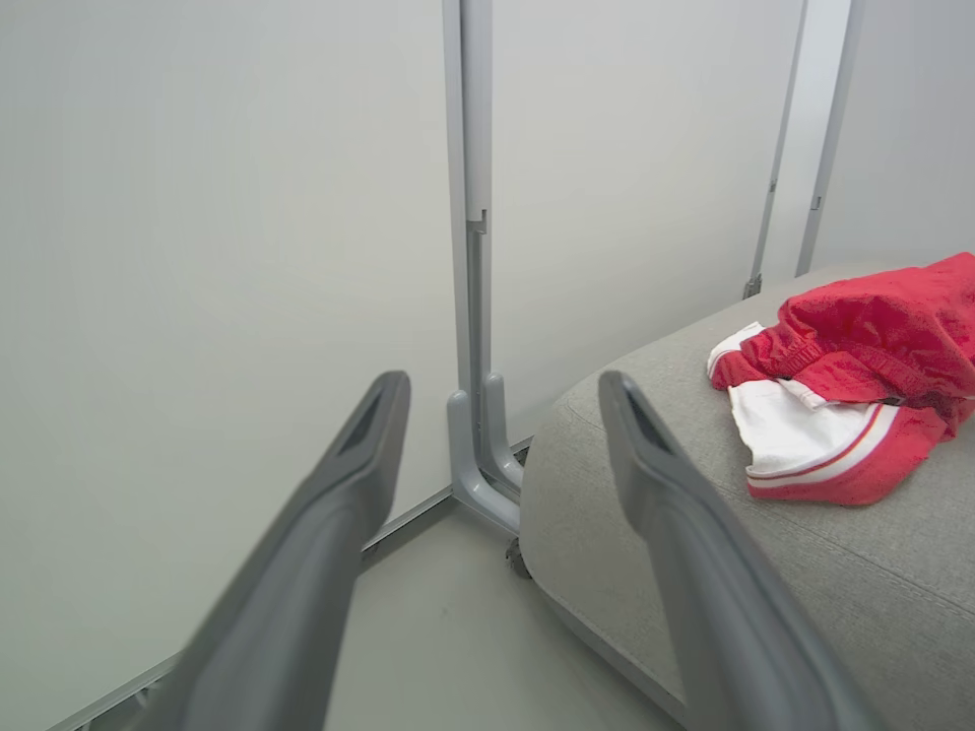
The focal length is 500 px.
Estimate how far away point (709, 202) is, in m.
1.185
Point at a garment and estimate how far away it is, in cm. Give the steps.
Pixel: (856, 382)
Endpoints: (827, 286), (930, 449)
Size in pixels = sqrt((930 - 827)^2 + (449 - 286)^2) = 193 px
True size: about 14.7 cm
Depth = focal length * true size / size in pixels = 500 * 14.7 / 193 = 38.1 cm
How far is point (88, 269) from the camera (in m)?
0.402
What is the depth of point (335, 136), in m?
0.522
